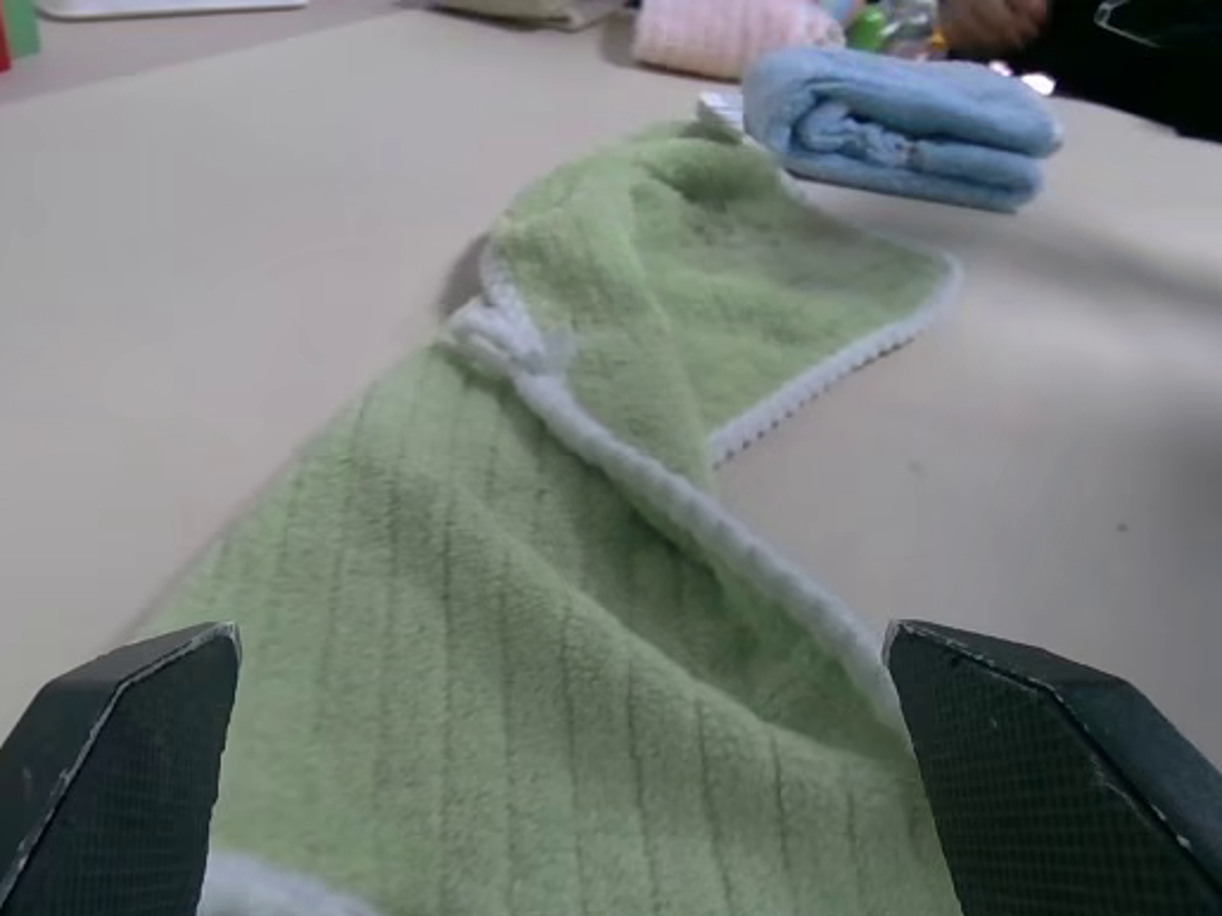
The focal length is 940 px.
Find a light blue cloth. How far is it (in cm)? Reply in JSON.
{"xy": [902, 119], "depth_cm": 48.8}
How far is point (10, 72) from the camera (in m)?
0.529
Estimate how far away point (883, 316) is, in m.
0.344
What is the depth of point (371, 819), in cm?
15.3
